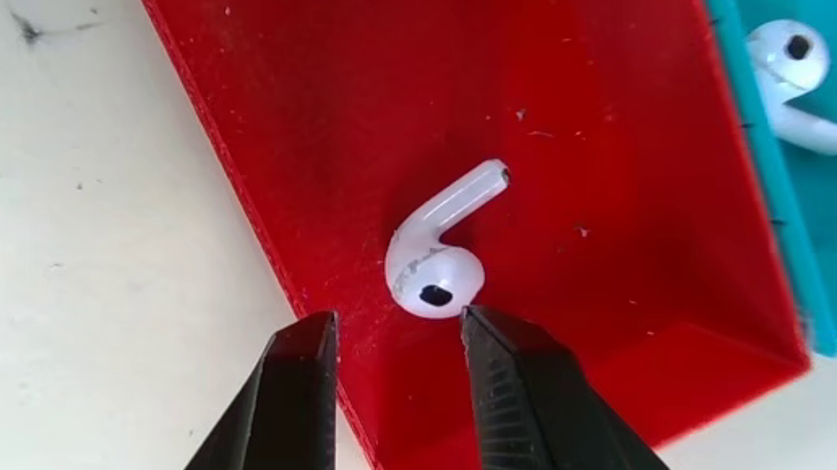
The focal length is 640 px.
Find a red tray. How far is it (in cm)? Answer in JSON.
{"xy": [524, 28], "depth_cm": 13.0}
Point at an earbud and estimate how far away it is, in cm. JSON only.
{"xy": [787, 51], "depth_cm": 12.8}
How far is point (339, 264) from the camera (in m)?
0.13
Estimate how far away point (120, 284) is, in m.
0.13
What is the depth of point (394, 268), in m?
0.13
